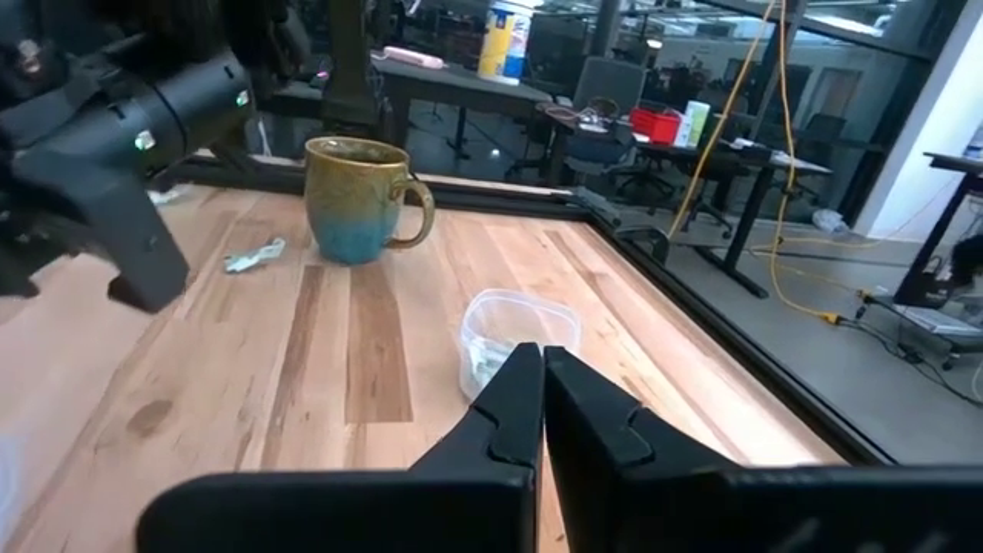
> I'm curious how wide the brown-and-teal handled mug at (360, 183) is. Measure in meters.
0.127m
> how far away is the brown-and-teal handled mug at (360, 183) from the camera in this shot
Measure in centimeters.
46.2cm
